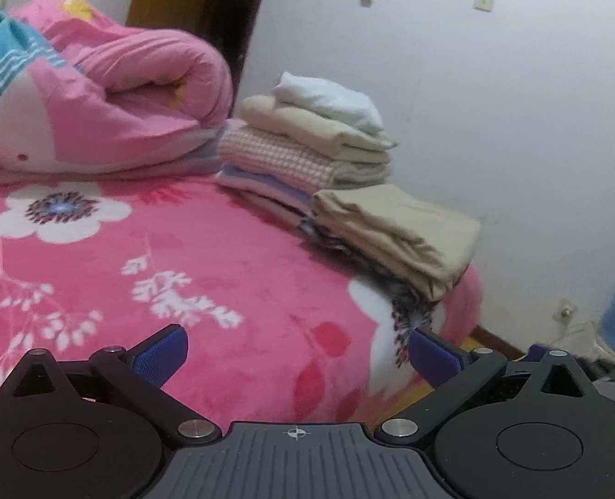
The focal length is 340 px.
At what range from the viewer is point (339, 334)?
0.377m

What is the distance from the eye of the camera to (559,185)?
104.7 centimetres

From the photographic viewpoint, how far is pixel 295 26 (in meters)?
1.673

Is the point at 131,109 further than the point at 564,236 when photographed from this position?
No

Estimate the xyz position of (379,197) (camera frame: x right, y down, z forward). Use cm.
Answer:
(12.1, -8.7, 56.7)

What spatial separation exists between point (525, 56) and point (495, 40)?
0.470ft

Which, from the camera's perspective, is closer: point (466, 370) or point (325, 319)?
point (466, 370)

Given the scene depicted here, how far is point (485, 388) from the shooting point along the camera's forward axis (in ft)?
0.246

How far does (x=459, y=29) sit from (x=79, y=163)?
58.02 inches

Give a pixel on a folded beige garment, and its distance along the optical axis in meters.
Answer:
[397,231], 0.429 meters

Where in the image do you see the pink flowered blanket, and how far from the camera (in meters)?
(168, 263), 0.402 meters

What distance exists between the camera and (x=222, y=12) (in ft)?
7.282

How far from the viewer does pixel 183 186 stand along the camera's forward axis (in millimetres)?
673

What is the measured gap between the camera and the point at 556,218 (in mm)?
1075

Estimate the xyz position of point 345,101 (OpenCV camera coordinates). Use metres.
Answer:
(0.069, -0.265, 0.574)

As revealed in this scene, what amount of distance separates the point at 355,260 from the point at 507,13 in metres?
1.343

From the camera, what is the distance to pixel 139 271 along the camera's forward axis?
0.366m

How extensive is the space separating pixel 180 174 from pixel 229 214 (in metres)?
0.201

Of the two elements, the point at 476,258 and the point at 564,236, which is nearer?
the point at 564,236
